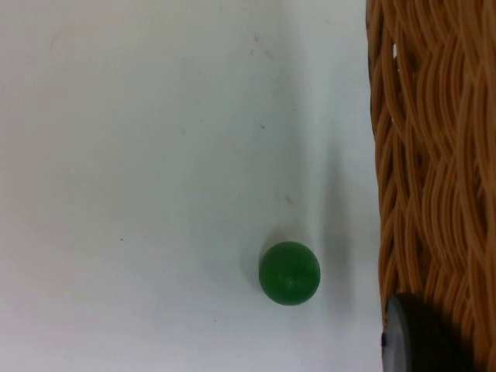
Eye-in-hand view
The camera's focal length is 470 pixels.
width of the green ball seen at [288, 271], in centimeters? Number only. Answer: 4.3
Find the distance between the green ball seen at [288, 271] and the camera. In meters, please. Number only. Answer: 0.322
